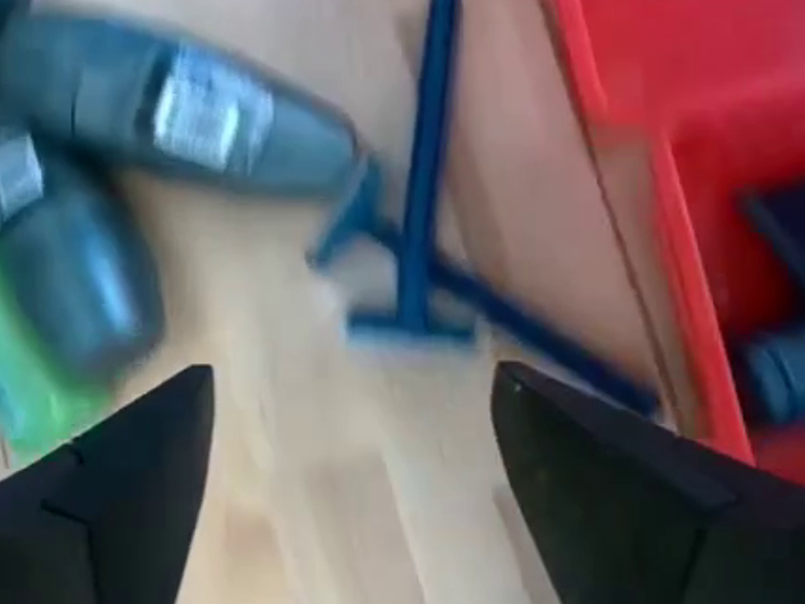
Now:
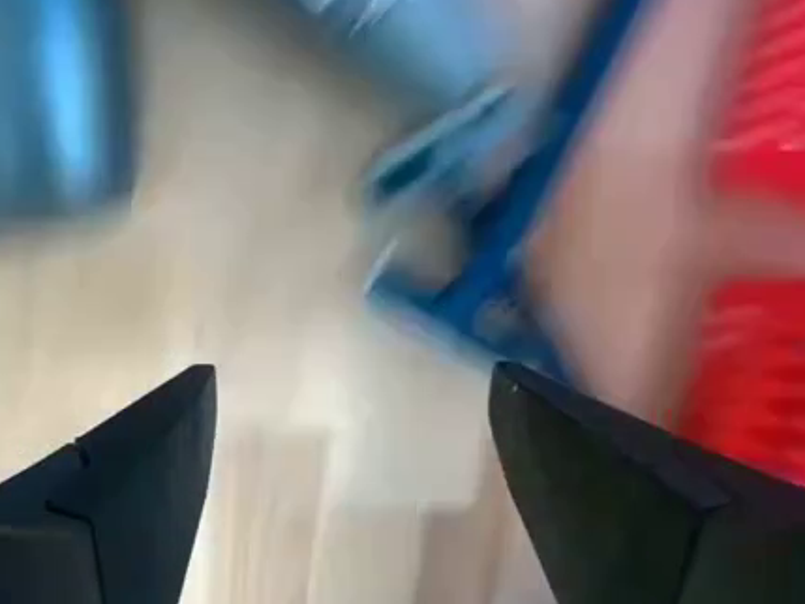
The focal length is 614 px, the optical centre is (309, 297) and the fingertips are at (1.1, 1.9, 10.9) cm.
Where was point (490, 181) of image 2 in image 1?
[396, 213]
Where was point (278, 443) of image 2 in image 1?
[345, 468]
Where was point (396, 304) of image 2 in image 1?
[364, 331]
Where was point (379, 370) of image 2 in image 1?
[390, 386]
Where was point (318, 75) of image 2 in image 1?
[258, 208]
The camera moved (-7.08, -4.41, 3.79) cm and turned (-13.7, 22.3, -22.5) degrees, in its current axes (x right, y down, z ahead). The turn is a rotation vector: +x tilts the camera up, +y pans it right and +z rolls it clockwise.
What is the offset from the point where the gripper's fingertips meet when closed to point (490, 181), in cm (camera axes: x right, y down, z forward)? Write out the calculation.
In image 1: (396, 213)
Lens distortion: small
Corrected for the turn = (396, 213) rotated by (13.7, -22.3, 22.5) degrees = (215, 51)
Shift in x = 215 − 490 = -275 px
Pixels from centre = 215 − 309 = -94 px
Depth = (focal length × move right − pixels from centre × move ahead) ÷ shift = (614 × (-7.08) − (-94) × 3.79) ÷ (-275) = (-4347.12 − (-356.26)) ÷ (-275) = -3990.86 ÷ (-275) = 14.5 cm
Right of the camera = (x − centre x) × depth ÷ focal length = (490 − 309) × 14.5 ÷ 614 = 4.3 cm
Down from the camera = (y − centre y) × depth ÷ focal length = (181 − 297) × 14.5 ÷ 614 = -2.7 cm
From the fingertips = (right, down, depth) − fingertips = (4.3, -2.7, 14.5) − (1.1, 1.9, 10.9) = (3.2, -4.6, 3.6) cm
Between the fingers? no
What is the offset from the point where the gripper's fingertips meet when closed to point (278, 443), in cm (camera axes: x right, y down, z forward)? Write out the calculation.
In image 1: (345, 468)
Lens distortion: small
Corrected for the turn = (345, 468) rotated by (13.7, -22.3, 22.5) degrees = (63, 278)
Shift in x = 63 − 278 = -215 px
Pixels from centre = 63 − 309 = -246 px
Depth = (focal length × move right − pixels from centre × move ahead) ÷ shift = (614 × (-7.08) − (-246) × 3.79) ÷ (-215) = (-4347.12 − (-932.34)) ÷ (-215) = -3414.78 ÷ (-215) = 15.9 cm
Right of the camera = (x − centre x) × depth ÷ focal length = (278 − 309) × 15.9 ÷ 614 = -0.8 cm
Down from the camera = (y − centre y) × depth ÷ focal length = (443 − 297) × 15.9 ÷ 614 = 3.8 cm
From the fingertips = (right, down, depth) − fingertips = (-0.8, 3.8, 15.9) − (1.1, 1.9, 10.9) = (-1.9, 1.9, 5.0) cm
Between the fingers? no
